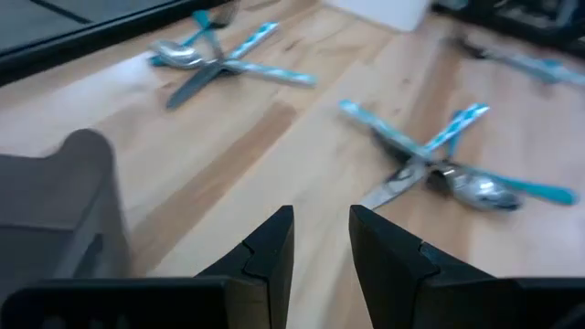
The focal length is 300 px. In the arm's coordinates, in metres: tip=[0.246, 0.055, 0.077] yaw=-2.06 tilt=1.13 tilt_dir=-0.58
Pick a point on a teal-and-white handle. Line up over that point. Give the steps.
Teal-and-white handle: pixel (271, 72)
Where the gripper would land: (284, 306)
Gap right in the picture ≈ -0.024 m
Gap up in the picture ≈ 0.245 m
Picture right, in the arm's axes = (cos(yaw), sin(yaw)) = (cos(-2.06), sin(-2.06)) = (-0.470, -0.883)
Picture up, in the arm's axes = (-sin(yaw), cos(yaw)) = (0.883, -0.470)
Move = gap right × picture right + gap up × picture up = -0.024 × (-0.470, -0.883) + 0.245 × (0.883, -0.470) = (0.228, -0.094) m
New position = tip + move = (0.246, 0.055) + (0.228, -0.094) = (0.474, -0.039) m
Length of the move = √(0.228² + (-0.094)²) = 0.247 m
Lined up before the move (within 0.02 m)? 0.247 ≥ 0.02, so no
